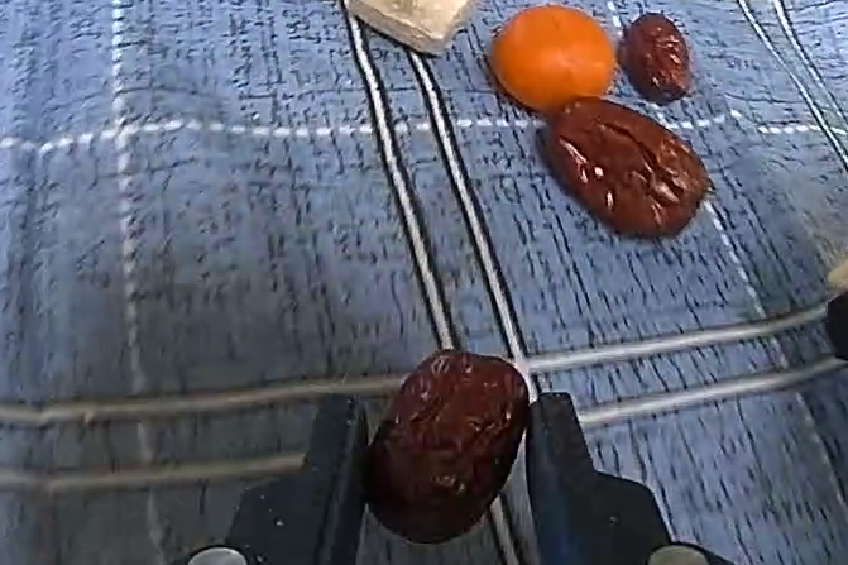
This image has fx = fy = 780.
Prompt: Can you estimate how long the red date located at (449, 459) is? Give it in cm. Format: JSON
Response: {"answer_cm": 3.1}

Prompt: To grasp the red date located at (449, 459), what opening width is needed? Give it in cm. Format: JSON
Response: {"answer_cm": 2.1}

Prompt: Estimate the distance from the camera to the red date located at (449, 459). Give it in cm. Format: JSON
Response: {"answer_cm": 10.9}

